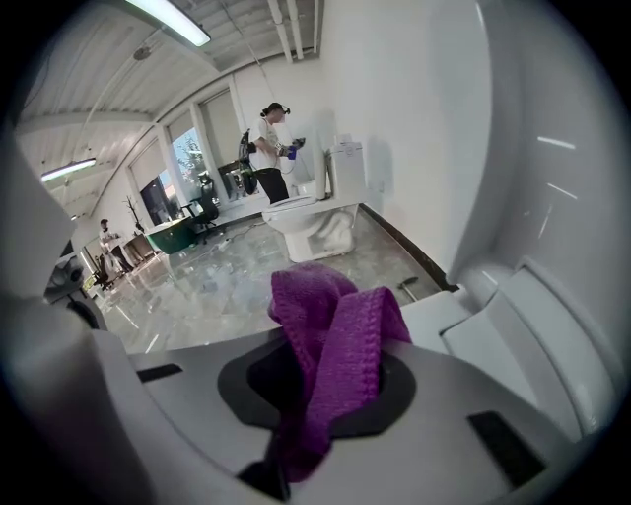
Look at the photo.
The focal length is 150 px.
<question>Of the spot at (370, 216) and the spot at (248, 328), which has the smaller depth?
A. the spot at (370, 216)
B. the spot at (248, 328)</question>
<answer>B. the spot at (248, 328)</answer>
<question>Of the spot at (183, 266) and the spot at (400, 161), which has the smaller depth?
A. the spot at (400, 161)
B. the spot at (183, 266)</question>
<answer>A. the spot at (400, 161)</answer>
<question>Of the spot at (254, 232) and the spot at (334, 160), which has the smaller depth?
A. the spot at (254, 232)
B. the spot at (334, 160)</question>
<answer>B. the spot at (334, 160)</answer>
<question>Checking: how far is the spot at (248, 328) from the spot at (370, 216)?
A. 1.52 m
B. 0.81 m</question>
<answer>A. 1.52 m</answer>
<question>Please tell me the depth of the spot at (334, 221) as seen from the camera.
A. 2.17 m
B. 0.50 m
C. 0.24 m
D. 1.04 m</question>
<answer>D. 1.04 m</answer>
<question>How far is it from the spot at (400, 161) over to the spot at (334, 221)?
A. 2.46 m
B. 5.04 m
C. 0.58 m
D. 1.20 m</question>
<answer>C. 0.58 m</answer>
